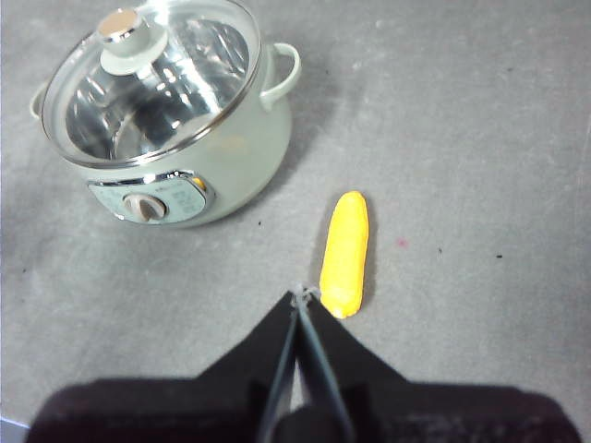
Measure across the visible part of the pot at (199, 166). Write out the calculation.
Real size: about 23.4 cm
Edges: (95, 195), (256, 24)
Apparent size = sqrt((256 - 95)^2 + (195 - 24)^2) = 235 px
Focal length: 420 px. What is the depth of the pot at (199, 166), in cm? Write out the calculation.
Distance from the camera = focal length * real size / apparent size = 420 * 23.4 / 235 = 41.8 cm
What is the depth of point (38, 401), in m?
0.424
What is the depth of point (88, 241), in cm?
51.0
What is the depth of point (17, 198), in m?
0.571
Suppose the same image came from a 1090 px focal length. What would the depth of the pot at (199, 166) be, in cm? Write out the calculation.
Distance from the camera = focal length * real size / apparent size = 1090 * 23.4 / 235 = 108.5 cm
